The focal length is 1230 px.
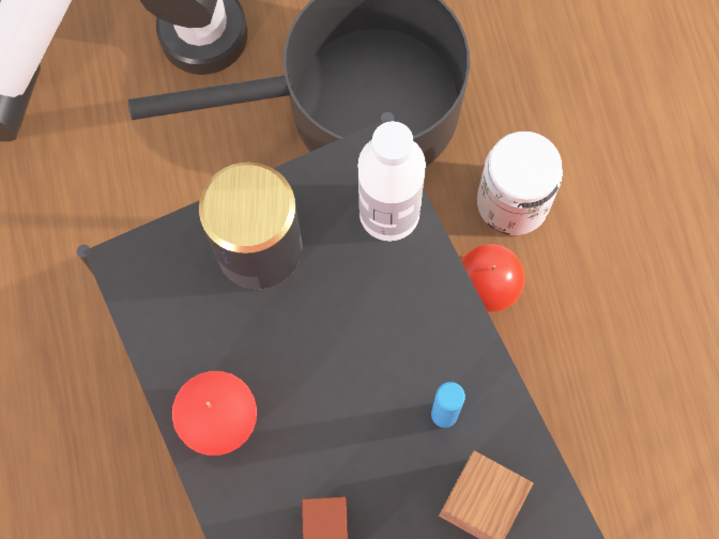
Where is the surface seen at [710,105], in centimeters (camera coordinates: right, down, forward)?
(40.7, -19.0, 142.1)

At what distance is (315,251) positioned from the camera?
41.17 inches

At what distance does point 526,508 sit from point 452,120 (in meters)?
0.497

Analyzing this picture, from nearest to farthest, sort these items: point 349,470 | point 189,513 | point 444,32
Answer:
point 349,470
point 189,513
point 444,32

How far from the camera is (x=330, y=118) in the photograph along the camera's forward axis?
1415 mm

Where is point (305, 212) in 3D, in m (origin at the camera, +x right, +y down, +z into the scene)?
(-0.046, -0.049, 1.056)

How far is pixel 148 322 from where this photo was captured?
1029 millimetres

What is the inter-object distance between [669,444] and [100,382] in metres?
0.614

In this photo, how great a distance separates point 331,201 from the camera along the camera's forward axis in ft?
3.473

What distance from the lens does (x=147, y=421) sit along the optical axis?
1.320 metres

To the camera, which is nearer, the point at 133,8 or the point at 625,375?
the point at 625,375

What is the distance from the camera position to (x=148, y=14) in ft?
4.790

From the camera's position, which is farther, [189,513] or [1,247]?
[1,247]

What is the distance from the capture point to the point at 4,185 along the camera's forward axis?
4.591 ft

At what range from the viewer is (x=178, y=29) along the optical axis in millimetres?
1391

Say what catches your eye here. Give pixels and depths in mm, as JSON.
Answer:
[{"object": "pot", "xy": [355, 73], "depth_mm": 1431}, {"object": "can", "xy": [251, 225], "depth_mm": 937}, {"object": "cylinder", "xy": [447, 404], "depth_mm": 924}, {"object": "bottle", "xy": [391, 182], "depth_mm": 930}]

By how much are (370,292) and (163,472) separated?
1.305 feet

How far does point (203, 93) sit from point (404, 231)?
0.357 m
